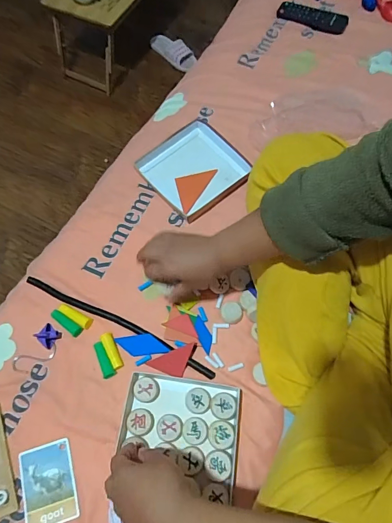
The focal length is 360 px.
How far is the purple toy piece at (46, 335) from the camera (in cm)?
56.9
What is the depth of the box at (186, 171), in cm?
70.1
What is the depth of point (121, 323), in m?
0.58
